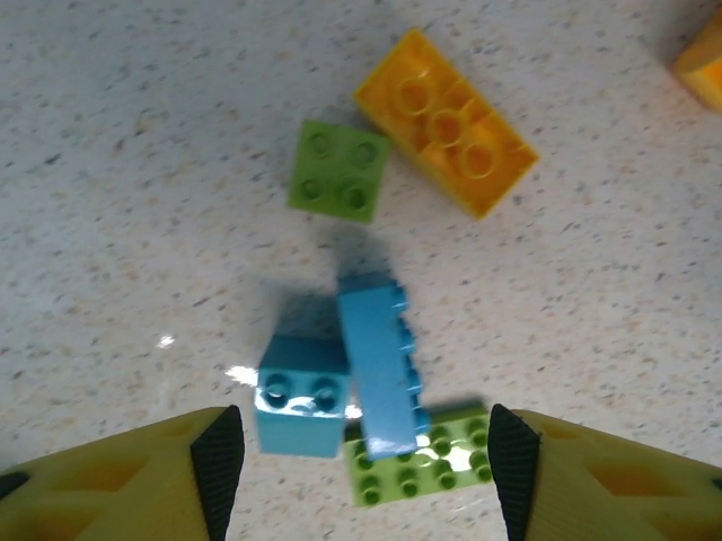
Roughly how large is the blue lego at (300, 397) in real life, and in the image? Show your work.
True span ≈ 4.5 cm
Edge pixels: (295, 454), (307, 338)
Apparent span = √((307 − 295)² + (454 − 338)²) = 117 px
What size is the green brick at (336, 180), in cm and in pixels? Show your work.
True span ≈ 3.1 cm
Edge pixels: (329, 215), (347, 128)
Apparent span = √((347 − 329)² + (215 − 128)²) = 89 px
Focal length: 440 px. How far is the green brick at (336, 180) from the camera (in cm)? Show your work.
Distance = focal length × true span ÷ apparent span = 440 × 3.1 ÷ 89 = 15.3 cm
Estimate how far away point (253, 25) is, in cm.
16.5
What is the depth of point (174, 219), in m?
0.173
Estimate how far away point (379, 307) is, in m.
0.151
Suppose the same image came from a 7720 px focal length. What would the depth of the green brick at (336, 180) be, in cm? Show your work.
Distance = focal length × true span ÷ apparent span = 7720 × 3.1 ÷ 89 = 268.9 cm
